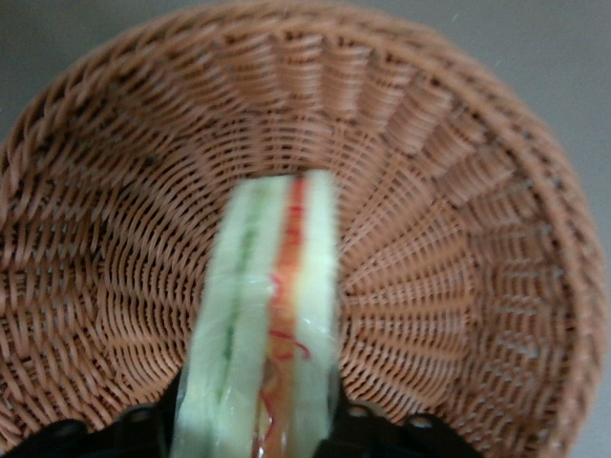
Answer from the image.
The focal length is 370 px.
Is pixel 574,251 nearer to the camera than the basket at 458,239, or the other way round?
=> Pixel 574,251.
What's the depth of the sandwich at 271,315 in this frame (cm)?
=> 13.9 cm.
distance camera pixel 217,392
(Unit: cm)
=> 12.5 cm.
What's the z-distance of pixel 428,240 from the camera (cm)?
=> 20.5 cm.
